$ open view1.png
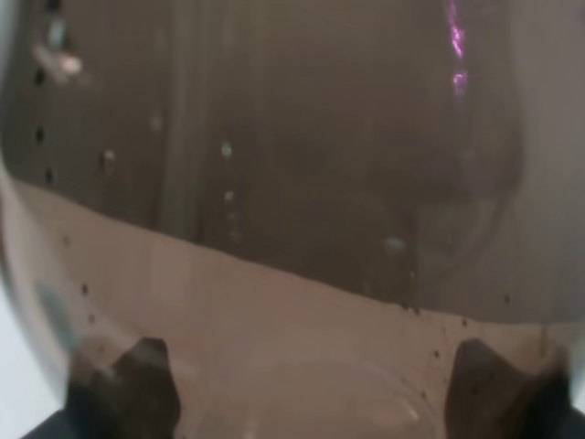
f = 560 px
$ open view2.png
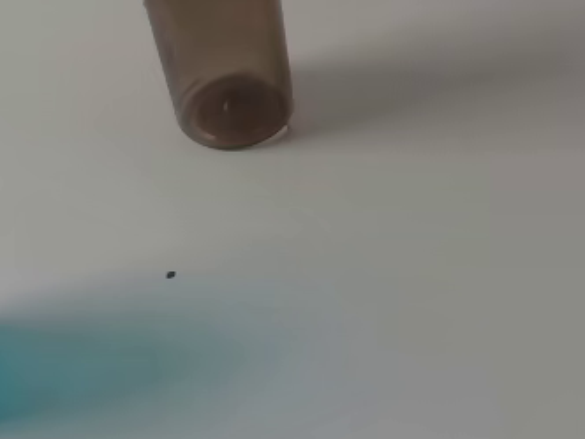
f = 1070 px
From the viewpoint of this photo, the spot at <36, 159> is 21.0 inches away.
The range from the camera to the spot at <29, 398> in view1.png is 10.1 inches.
